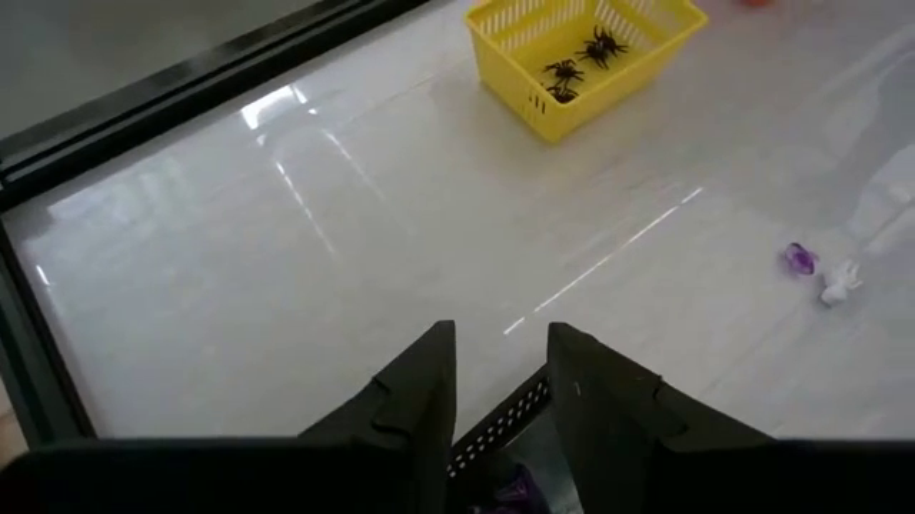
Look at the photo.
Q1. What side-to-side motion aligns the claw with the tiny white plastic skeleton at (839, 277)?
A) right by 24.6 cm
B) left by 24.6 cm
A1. A)

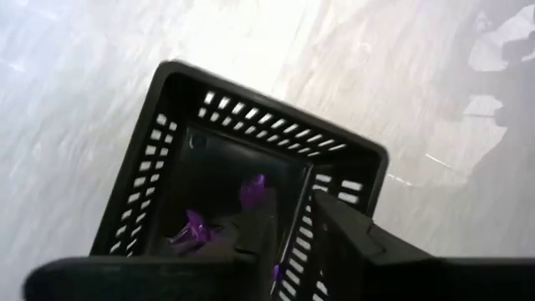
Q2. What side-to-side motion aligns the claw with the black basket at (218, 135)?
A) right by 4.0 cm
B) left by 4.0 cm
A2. B)

